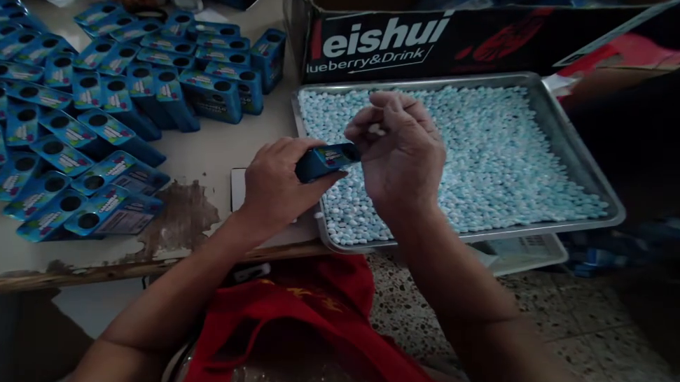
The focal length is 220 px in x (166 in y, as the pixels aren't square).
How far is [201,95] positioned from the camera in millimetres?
304

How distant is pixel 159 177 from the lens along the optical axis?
294 mm

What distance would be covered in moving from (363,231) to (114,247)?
382 mm

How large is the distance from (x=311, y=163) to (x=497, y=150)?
407 mm

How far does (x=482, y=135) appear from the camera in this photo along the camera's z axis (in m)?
0.49

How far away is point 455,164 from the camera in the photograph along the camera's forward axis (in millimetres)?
450

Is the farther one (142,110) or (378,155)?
(142,110)

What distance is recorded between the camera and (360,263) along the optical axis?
1.551ft

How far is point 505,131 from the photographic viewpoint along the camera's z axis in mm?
522

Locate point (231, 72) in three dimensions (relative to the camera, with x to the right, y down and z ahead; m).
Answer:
(-0.161, -0.237, 0.312)

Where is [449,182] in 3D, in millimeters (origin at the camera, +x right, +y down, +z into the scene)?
(178, -19, 434)

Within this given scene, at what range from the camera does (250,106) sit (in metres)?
0.37

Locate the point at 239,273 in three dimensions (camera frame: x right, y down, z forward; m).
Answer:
(-0.186, 0.207, 0.386)

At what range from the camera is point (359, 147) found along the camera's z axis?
10.87 inches

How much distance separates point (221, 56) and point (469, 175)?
48.5 centimetres

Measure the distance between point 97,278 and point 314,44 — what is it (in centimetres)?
54.7

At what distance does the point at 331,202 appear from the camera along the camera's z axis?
36.0cm

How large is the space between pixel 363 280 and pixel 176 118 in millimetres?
508

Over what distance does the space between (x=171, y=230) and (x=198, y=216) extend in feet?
0.16
